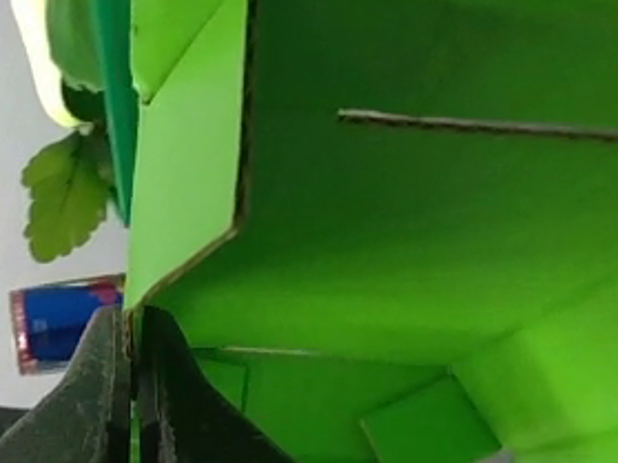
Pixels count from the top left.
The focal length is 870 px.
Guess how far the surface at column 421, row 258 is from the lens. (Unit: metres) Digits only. 0.157
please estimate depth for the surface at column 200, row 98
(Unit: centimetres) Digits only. 9.7
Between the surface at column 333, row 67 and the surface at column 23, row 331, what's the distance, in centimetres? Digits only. 40.2
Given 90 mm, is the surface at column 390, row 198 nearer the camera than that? No
